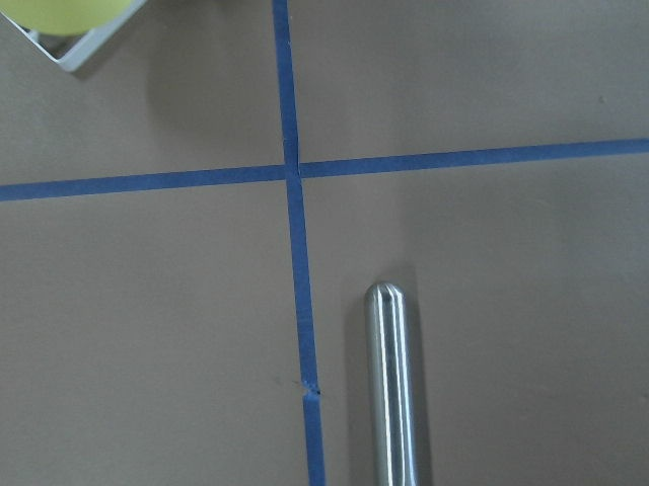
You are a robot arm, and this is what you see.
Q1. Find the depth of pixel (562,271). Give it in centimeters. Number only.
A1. 28

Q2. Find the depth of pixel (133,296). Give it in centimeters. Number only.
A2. 27

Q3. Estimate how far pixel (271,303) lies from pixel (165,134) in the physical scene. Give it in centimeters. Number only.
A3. 12

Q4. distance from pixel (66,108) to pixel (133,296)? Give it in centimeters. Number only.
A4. 12

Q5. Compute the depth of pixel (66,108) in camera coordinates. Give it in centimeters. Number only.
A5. 28

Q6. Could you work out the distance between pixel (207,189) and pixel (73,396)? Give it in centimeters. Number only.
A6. 14

